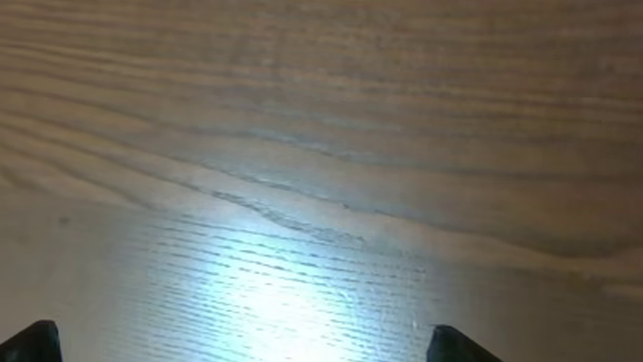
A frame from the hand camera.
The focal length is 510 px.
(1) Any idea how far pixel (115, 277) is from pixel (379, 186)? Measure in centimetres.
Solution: 17.3 cm
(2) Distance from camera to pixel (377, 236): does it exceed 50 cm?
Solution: no
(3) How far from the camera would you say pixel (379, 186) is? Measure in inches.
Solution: 10.6 in
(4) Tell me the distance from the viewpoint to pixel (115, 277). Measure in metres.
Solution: 0.309 m
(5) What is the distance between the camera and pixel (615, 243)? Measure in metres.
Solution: 0.257 m
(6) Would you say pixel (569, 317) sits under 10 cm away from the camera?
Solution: no
